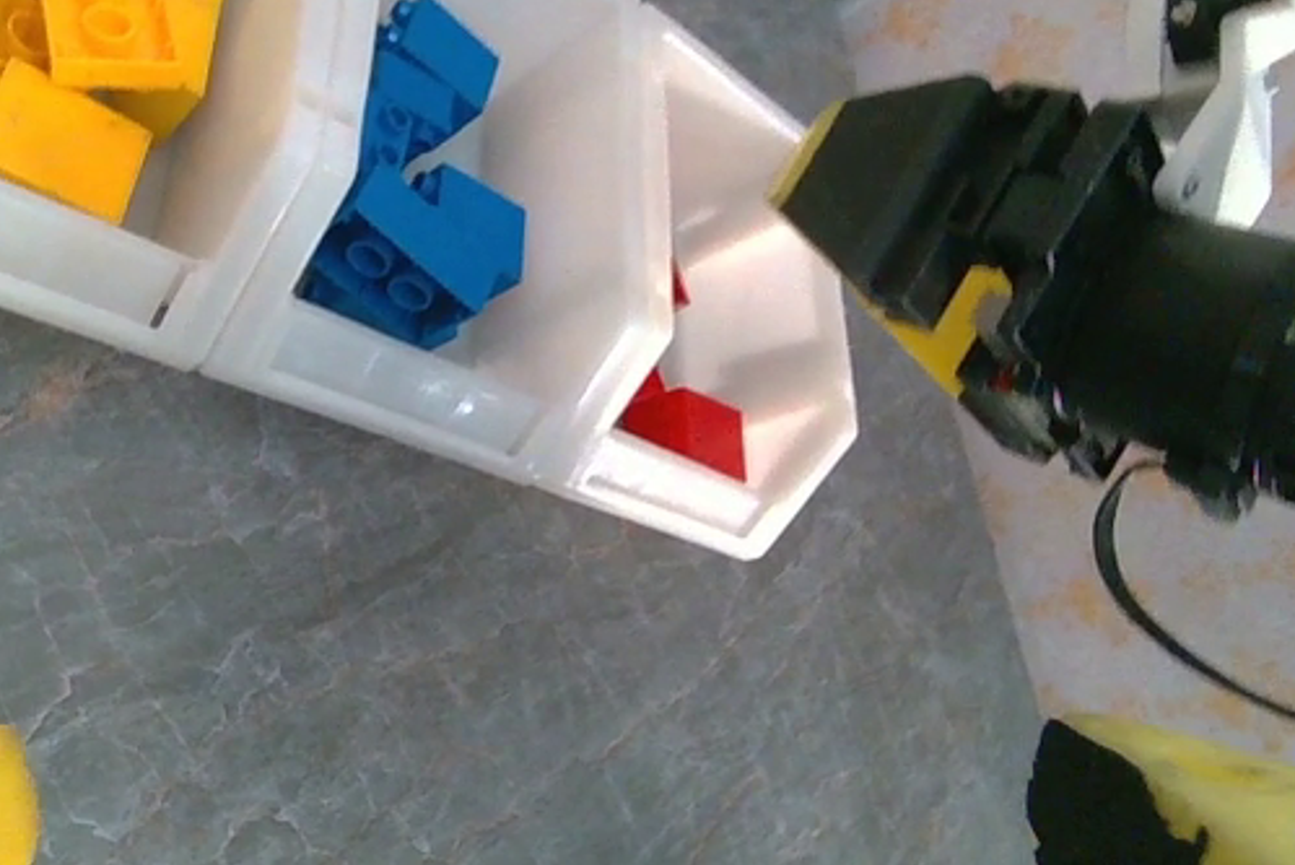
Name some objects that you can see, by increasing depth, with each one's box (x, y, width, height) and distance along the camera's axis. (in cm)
1. blue toy brick: [304, 169, 192, 179], 29.6 cm
2. blue toy brick: [371, 49, 88, 109], 35.1 cm
3. blue toy brick: [413, 164, 114, 135], 35.2 cm
4. red toy brick: [620, 387, 127, 96], 40.1 cm
5. white plastic bin: [542, 10, 314, 548], 43.2 cm

